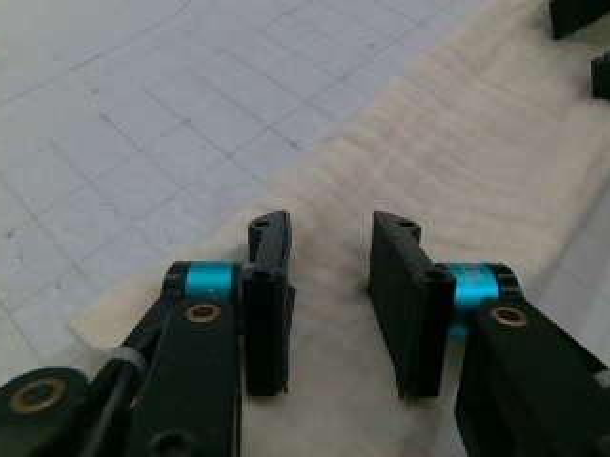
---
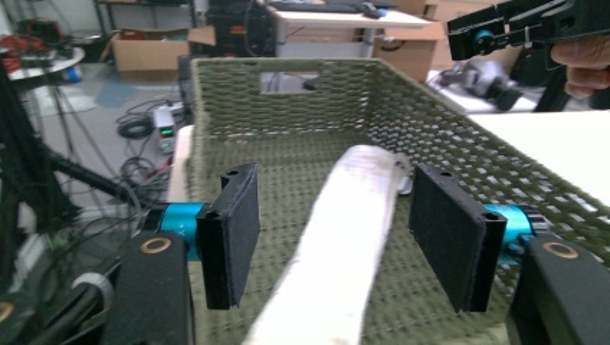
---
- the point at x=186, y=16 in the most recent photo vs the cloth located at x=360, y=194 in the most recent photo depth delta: 238.7 cm
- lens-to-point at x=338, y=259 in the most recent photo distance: 26.7 cm
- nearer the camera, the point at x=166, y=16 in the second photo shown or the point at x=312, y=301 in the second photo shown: the point at x=312, y=301 in the second photo shown
